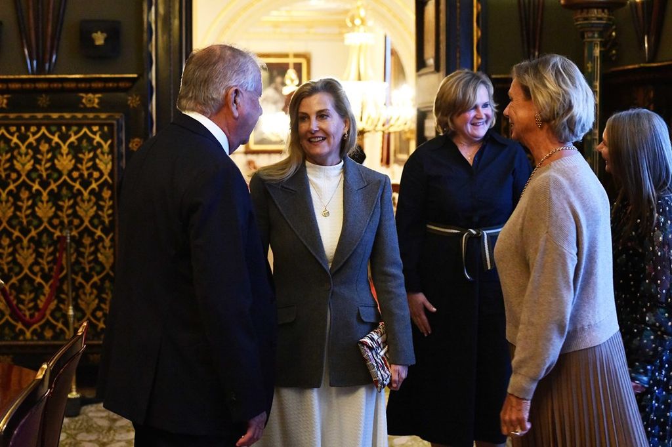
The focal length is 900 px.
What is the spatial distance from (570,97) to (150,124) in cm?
363

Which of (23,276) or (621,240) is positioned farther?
(23,276)

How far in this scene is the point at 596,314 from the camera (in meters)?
2.34

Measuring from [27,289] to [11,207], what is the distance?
52 cm

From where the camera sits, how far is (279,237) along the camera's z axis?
2.98m

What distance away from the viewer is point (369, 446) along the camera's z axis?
2949 mm

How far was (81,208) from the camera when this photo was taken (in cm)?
564

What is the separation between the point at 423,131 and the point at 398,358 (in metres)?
3.04

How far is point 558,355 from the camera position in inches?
90.6

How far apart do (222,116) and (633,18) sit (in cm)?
368

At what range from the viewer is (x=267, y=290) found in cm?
241

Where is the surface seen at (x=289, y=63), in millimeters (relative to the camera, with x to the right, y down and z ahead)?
(-808, -2753, 15531)

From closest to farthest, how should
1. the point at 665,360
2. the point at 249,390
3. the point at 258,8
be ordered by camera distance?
the point at 249,390
the point at 665,360
the point at 258,8

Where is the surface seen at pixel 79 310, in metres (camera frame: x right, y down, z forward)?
(-1.62, 0.55, 5.68)

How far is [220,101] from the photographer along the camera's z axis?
240 cm

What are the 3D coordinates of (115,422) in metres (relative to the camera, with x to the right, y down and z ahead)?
(-1.25, 1.13, 5.11)

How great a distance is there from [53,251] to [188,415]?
12.0ft

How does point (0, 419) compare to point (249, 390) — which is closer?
point (0, 419)

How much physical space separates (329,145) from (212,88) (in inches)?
28.4

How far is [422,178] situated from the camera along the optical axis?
365 cm

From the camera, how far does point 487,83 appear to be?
3658mm

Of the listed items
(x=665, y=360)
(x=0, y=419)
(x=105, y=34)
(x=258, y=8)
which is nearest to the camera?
(x=0, y=419)

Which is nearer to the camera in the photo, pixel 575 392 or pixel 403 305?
pixel 575 392
